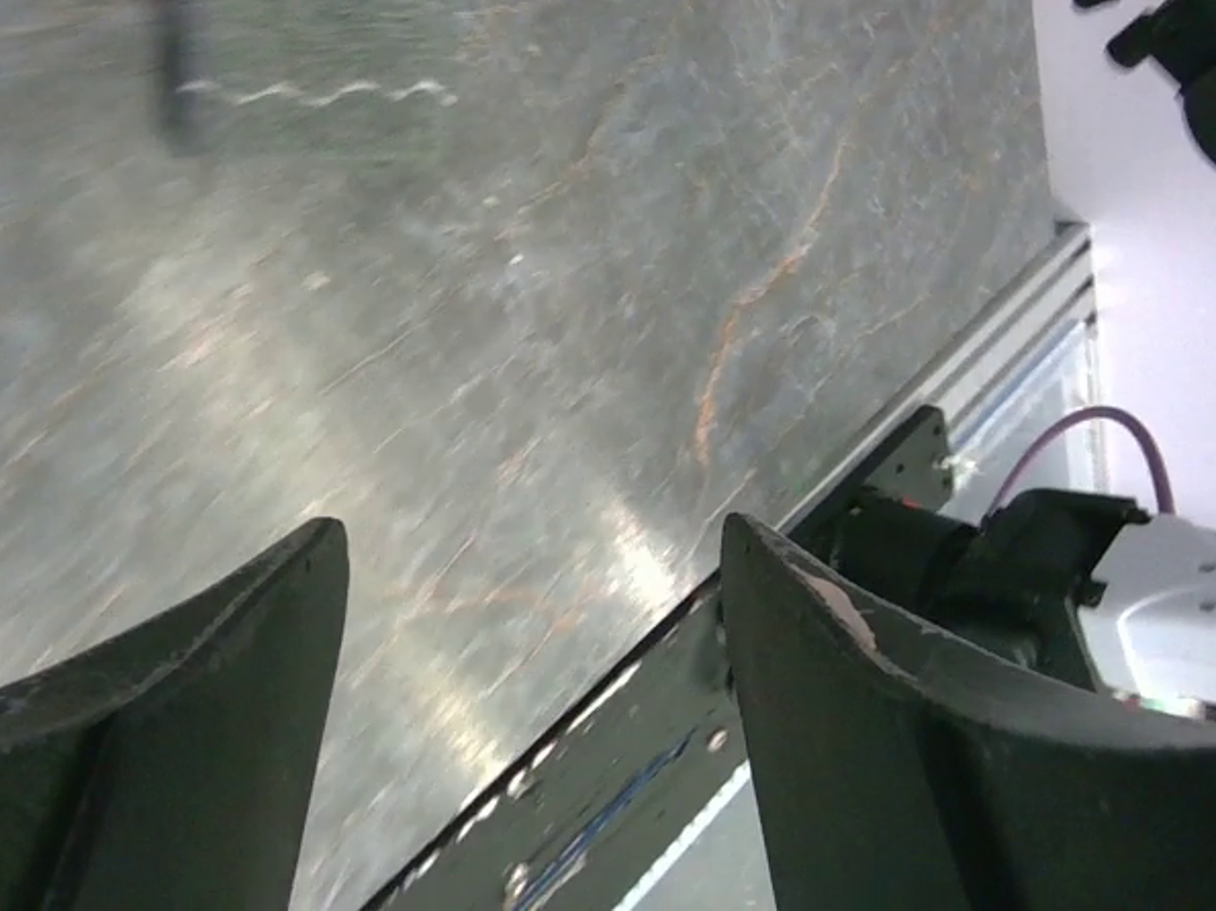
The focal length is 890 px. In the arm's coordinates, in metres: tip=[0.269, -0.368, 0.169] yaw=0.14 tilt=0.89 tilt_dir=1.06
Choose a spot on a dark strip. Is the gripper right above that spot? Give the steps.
Dark strip: pixel (172, 43)
Where the gripper would land: (222, 394)
Gap right in the picture ≈ -0.007 m
Gap up in the picture ≈ 0.103 m
Picture right, in the arm's axes = (cos(yaw), sin(yaw)) = (cos(0.14), sin(0.14)) = (0.990, 0.140)
Picture up, in the arm's axes = (-sin(yaw), cos(yaw)) = (-0.140, 0.990)
Move = gap right × picture right + gap up × picture up = -0.007 × (0.990, 0.140) + 0.103 × (-0.140, 0.990) = (-0.021, 0.101) m
Goal = tip + move = (0.269, -0.368) + (-0.021, 0.101) = (0.248, -0.267) m
Distance to move = √((-0.021)² + 0.101²) = 0.103 m
Lined up (within 0.02 m)? 0.103 ≥ 0.02, so no
